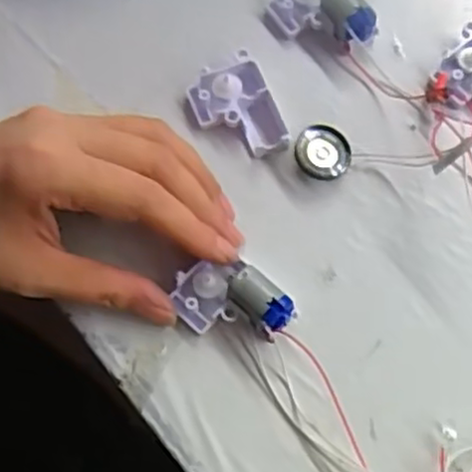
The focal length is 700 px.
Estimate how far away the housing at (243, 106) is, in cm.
32.3
